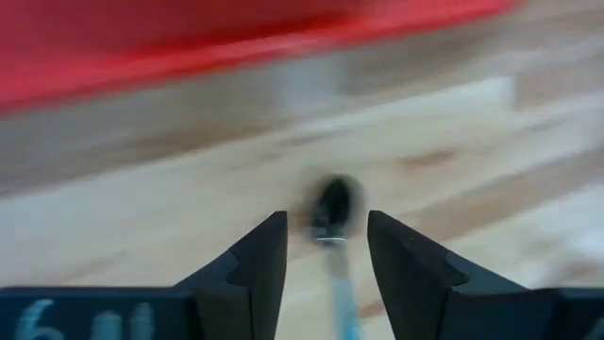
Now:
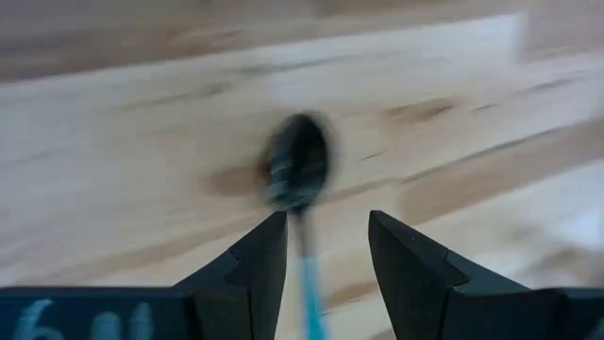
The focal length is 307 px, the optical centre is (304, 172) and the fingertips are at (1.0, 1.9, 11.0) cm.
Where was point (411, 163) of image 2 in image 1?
[423, 198]
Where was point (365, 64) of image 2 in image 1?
[380, 127]
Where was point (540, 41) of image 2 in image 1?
[530, 94]
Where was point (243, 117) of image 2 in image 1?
[288, 176]
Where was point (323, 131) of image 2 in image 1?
[350, 183]
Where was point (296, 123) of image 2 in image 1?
[329, 178]
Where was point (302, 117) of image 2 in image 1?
[333, 173]
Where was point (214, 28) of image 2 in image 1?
[268, 113]
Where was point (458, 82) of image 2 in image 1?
[457, 132]
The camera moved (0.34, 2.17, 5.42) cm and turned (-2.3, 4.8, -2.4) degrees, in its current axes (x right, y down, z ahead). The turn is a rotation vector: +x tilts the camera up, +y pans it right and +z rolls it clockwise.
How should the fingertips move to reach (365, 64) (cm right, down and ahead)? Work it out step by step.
In image 1: (380, 127)
Lens distortion: small
With the camera's turn undone = (380, 127) rotated by (2.3, -4.8, 2.4) degrees = (356, 118)
Parallax in y = 118 - 64 = 54 px
Pixels from centre = 118 - 172 = -54 px
Depth = (focal length * move down - pixels from centre * move ahead) / parallax = (307 * 2.17 - (-54) * 5.42) / 54 = (666.19 - (-292.68)) / 54 = 958.87 / 54 = 17.8 cm
Right of the camera = (x - centre x) * depth / focal length = (365 - 304) * 17.8 / 307 = 3.5 cm
Down from the camera = (y - centre y) * depth / focal length = (64 - 172) * 17.8 / 307 = -6.3 cm
Offset = (right, down, depth) - fingertips = (3.5, -6.3, 17.8) - (1.0, 1.9, 11.0) = (2.5, -8.2, 6.8) cm
Would closing now pinch that exact spot? no
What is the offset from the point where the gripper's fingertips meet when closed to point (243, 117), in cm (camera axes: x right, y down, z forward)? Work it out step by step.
In image 1: (288, 176)
Lens distortion: small
With the camera's turn undone = (288, 176) rotated by (2.3, -4.8, 2.4) degrees = (262, 162)
Parallax in y = 162 - 117 = 45 px
Pixels from centre = 162 - 172 = -10 px
Depth = (focal length * move down - pixels from centre * move ahead) / parallax = (307 * 2.17 - (-10) * 5.42) / 45 = (666.19 - (-54.2)) / 45 = 720.39 / 45 = 16.0 cm
Right of the camera = (x - centre x) * depth / focal length = (243 - 304) * 16.0 / 307 = -3.2 cm
Down from the camera = (y - centre y) * depth / focal length = (117 - 172) * 16.0 / 307 = -2.9 cm
Offset = (right, down, depth) - fingertips = (-3.2, -2.9, 16.0) - (1.0, 1.9, 11.0) = (-4.2, -4.8, 5.0) cm
Would closing now pinch that exact spot? no
